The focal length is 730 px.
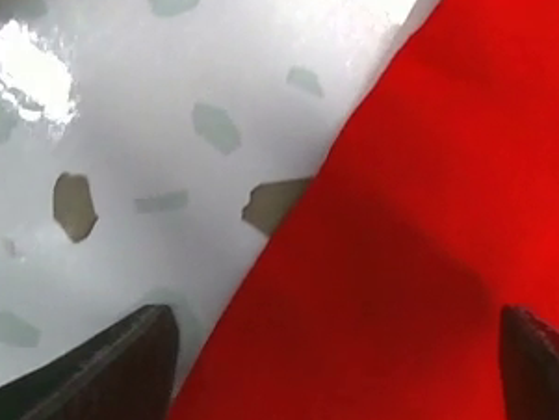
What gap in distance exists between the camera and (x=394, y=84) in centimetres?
14.3

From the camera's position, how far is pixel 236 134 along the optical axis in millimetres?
145

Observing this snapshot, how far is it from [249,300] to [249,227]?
1.6 cm

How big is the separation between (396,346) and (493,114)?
2.15 inches

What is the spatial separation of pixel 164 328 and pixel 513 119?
0.082 metres

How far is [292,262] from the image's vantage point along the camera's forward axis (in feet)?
0.501

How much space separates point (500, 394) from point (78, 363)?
0.096m

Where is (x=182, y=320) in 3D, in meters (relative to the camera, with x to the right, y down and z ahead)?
(-0.020, 0.023, 0.156)

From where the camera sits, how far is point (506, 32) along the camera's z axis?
139 millimetres

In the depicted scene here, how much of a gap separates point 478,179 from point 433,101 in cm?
1.9

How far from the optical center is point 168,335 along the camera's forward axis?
15.1 centimetres

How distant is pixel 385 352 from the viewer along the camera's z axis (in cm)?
15.9

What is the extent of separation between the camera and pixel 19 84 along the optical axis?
142 millimetres

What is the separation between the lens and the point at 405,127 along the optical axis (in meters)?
0.145

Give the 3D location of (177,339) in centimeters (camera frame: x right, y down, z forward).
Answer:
(-2.1, 2.7, 15.5)

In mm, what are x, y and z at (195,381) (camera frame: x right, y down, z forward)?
(-17, 37, 158)

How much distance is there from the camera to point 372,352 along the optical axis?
0.520 ft

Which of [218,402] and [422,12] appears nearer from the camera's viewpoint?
[422,12]
